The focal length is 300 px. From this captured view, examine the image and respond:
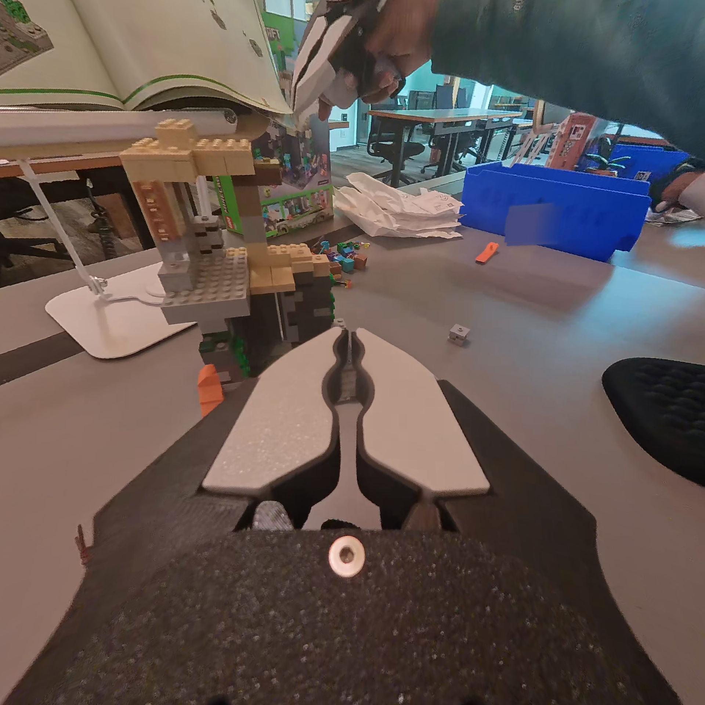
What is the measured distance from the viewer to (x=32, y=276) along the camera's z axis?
66.36 inches

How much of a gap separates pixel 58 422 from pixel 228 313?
16.6 centimetres

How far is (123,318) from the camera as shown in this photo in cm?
31.4

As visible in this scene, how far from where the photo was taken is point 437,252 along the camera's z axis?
0.49 m

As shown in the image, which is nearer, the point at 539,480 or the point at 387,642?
the point at 387,642

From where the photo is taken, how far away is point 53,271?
1.76m

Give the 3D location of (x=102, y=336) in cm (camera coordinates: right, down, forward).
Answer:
(-24.5, -1.6, 29.1)

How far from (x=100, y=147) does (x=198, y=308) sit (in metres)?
0.20

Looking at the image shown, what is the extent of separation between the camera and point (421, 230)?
53.0 centimetres

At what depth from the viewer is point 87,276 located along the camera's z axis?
31.4 cm

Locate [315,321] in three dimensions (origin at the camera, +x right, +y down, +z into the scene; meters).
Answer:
(-0.036, -0.030, 0.285)

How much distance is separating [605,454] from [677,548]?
6.1cm

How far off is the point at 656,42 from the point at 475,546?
0.37m

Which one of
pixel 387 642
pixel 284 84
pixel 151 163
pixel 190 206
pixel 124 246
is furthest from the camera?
pixel 124 246

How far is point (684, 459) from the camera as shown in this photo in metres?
0.21

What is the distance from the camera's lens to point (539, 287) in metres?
0.41

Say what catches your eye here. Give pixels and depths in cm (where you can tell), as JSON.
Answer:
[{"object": "small grey cube", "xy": [459, 335], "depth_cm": 30.3}, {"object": "booklet", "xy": [133, 49], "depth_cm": 22.8}, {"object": "part-built Lego model", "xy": [228, 248]}, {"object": "white stand", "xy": [110, 316], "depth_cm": 31.6}, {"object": "blue bin", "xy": [553, 206]}, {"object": "Lego box", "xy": [293, 183], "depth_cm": 50.0}]

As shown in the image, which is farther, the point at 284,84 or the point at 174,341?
the point at 284,84
